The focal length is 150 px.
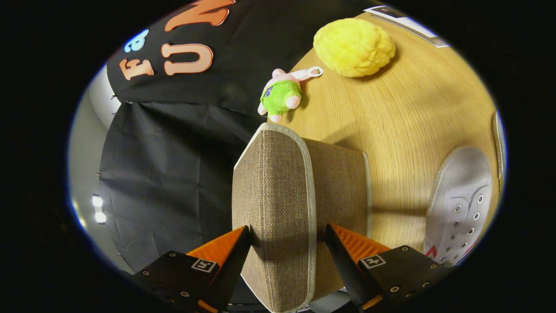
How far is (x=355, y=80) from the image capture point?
253 millimetres

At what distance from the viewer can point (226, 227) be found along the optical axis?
834mm

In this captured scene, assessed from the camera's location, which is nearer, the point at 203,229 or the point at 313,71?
the point at 313,71

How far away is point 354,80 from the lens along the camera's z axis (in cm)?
25.4

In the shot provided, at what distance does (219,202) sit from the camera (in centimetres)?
87.2

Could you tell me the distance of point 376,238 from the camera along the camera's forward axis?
0.589ft

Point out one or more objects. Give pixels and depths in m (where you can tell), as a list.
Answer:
- fluffy yellow ball (354, 47)
- white lace-up shoe (462, 201)
- wooden table (402, 118): 0.165 m

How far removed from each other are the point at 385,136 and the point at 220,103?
106.9cm

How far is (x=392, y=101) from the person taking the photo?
179 millimetres

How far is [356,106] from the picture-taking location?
10.19 inches

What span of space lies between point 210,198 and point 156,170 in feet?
1.46

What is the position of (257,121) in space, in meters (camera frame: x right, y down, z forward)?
(-0.163, -0.313, 1.142)

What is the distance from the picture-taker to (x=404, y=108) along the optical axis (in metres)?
0.16

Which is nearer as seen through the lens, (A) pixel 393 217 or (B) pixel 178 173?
(A) pixel 393 217

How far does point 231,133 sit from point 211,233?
0.80 metres

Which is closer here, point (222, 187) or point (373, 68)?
point (373, 68)

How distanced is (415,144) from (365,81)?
0.17 metres

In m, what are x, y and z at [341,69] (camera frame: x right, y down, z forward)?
(0.107, -0.177, 0.206)
